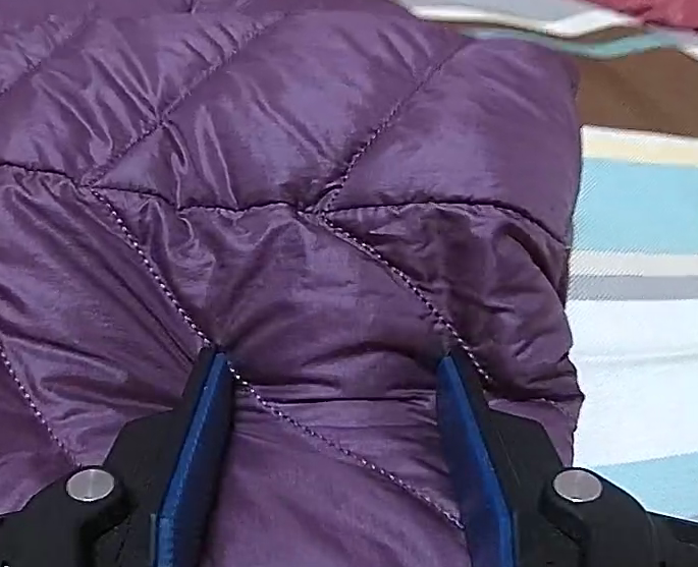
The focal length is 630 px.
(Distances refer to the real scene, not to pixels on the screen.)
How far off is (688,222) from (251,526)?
0.163 metres

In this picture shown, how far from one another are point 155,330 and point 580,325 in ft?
0.342

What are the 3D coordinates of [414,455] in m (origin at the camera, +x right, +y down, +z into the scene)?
(0.011, 0.030, 0.107)

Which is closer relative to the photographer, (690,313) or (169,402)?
(169,402)

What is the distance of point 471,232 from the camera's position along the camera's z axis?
13.0 cm

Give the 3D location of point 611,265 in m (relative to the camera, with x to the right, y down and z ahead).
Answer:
(0.075, -0.004, 0.169)

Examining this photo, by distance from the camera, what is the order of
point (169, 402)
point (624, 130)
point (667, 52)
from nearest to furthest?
point (169, 402), point (624, 130), point (667, 52)

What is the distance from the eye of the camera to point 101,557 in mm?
67

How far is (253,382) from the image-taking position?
4.61 inches

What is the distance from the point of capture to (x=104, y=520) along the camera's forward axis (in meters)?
0.071

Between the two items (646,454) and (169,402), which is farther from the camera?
(646,454)

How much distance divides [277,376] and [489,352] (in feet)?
0.135

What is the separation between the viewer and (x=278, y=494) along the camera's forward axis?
0.101 m

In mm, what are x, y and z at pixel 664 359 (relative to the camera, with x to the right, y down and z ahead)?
(83, 22, 151)

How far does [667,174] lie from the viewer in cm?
19.5

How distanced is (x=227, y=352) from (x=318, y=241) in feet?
0.094

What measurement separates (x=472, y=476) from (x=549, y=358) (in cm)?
4.0

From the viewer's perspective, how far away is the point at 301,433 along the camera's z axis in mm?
110

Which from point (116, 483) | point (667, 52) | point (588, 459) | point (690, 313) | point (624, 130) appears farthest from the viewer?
point (667, 52)

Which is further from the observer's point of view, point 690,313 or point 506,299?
point 690,313

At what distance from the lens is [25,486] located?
0.096 metres

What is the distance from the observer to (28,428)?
104 mm
